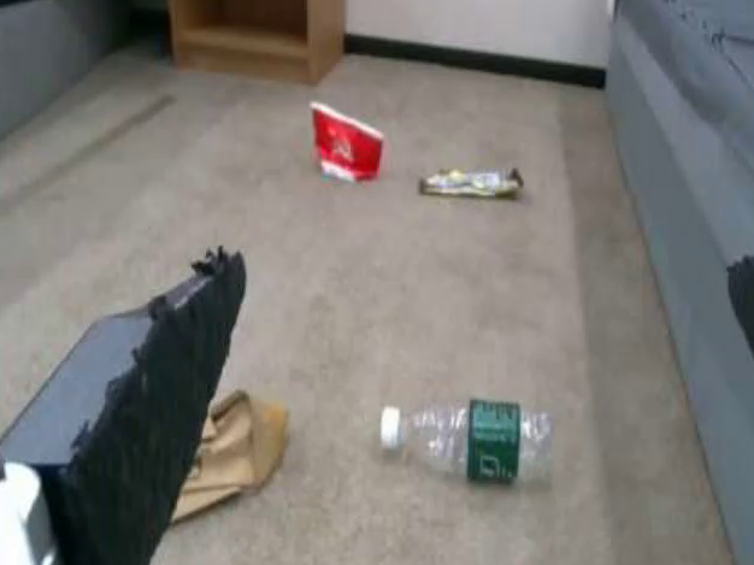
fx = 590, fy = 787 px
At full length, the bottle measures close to 17.2 cm.
